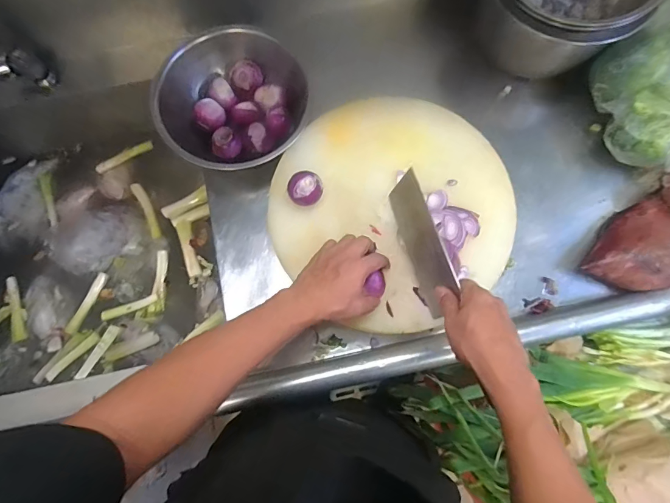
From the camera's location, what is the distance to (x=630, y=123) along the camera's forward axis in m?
0.62

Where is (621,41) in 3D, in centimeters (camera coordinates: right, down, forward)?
(44.3, -32.4, 61.5)

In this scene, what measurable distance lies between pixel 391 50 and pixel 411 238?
0.47 meters

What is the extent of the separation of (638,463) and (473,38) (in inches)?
32.14

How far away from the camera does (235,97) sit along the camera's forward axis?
0.68 m

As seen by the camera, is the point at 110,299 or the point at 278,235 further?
the point at 110,299

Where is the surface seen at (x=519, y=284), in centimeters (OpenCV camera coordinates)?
(29.9, 5.4, 64.5)

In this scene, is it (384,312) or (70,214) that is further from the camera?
(70,214)

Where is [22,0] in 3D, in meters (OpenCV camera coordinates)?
(-0.454, -0.365, 0.578)

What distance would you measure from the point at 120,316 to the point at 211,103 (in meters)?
0.45

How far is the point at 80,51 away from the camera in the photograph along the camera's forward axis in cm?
68.9

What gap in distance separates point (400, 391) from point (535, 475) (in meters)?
0.37

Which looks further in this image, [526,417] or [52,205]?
[52,205]

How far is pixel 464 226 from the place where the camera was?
572 mm

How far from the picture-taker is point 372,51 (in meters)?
0.82

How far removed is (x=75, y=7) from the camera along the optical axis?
620mm

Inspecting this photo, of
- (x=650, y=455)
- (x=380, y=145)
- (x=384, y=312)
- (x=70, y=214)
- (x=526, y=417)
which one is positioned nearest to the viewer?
(x=526, y=417)

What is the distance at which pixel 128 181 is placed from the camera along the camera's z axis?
2.808 ft

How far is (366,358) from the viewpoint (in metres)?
0.61

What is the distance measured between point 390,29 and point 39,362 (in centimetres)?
94.4

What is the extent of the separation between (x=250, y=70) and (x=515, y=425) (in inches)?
25.35

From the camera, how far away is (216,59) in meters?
0.67

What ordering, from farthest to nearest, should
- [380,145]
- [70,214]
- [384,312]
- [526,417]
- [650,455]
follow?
[70,214], [650,455], [380,145], [384,312], [526,417]
